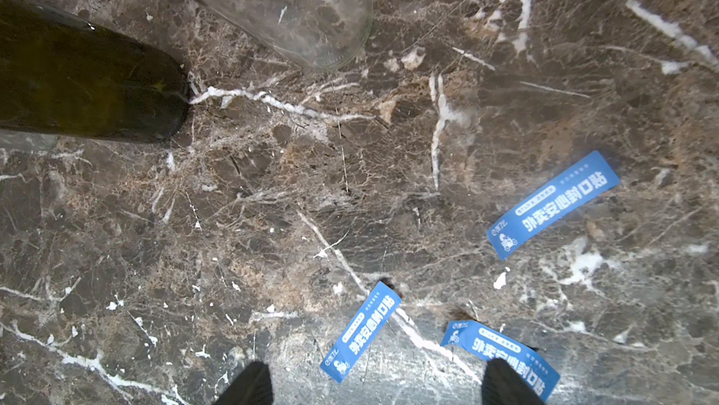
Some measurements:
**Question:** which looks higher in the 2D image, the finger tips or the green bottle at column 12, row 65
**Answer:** the green bottle at column 12, row 65

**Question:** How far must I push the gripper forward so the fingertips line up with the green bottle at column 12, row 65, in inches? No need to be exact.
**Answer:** 5 inches

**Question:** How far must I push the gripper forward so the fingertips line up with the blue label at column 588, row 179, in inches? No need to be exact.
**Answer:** 4 inches

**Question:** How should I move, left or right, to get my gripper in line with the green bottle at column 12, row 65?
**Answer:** left

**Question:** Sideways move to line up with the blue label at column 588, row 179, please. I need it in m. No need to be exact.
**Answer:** right: 0.12 meters

